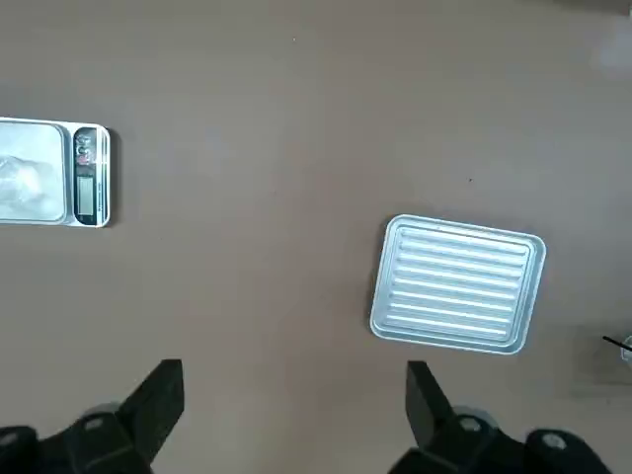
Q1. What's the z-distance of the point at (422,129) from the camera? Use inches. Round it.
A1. 23 inches, roughly.

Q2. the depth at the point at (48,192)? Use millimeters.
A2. Estimated at 552 millimeters.

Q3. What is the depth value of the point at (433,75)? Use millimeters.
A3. It's 569 millimeters away.

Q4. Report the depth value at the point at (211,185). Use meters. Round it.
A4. The depth is 0.58 meters.

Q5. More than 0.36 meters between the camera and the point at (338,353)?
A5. yes

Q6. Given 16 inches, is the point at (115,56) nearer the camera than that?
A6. no

